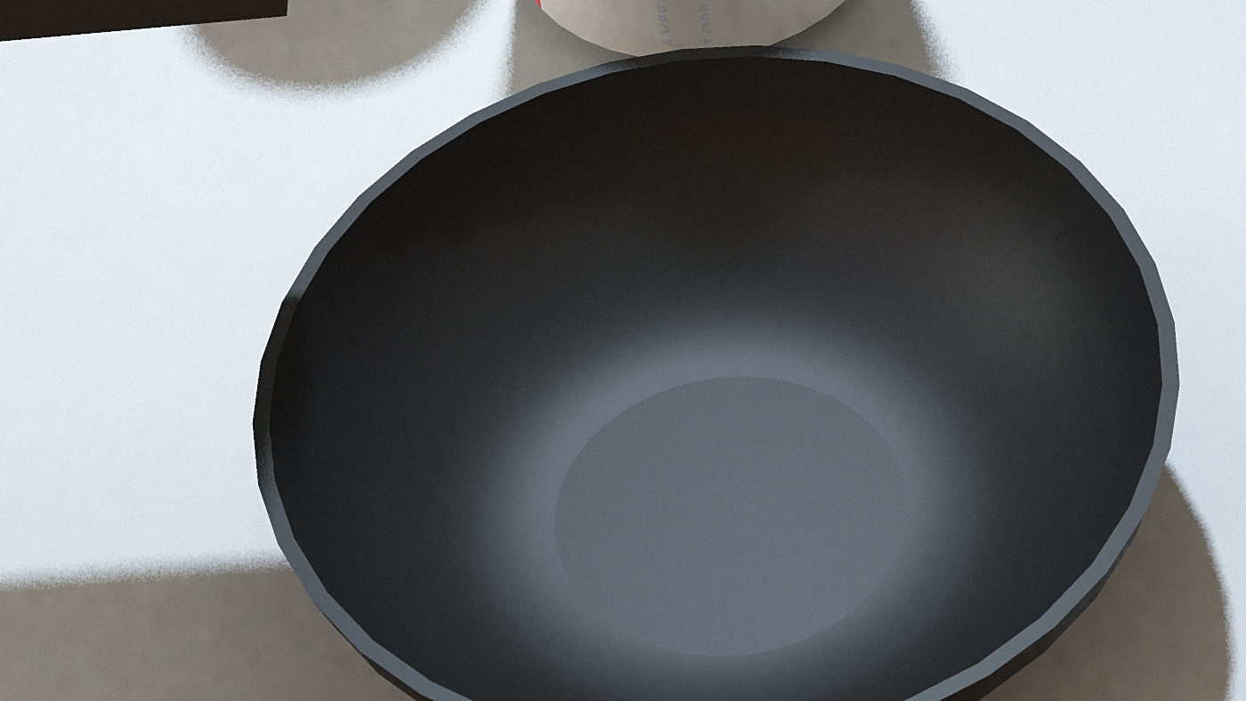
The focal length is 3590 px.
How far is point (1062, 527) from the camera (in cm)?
64.1
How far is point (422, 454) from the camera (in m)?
0.673
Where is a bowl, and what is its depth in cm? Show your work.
Position in the image: (718, 390)
Opposite edges: (259, 373), (1178, 373)
Apparent size = 1178 - 259 = 919 px
Real size ≈ 16.4 cm
Distance = focal length × real size / apparent size = 3590 × 16.4 / 919 = 64.1 cm
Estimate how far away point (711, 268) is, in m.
0.699
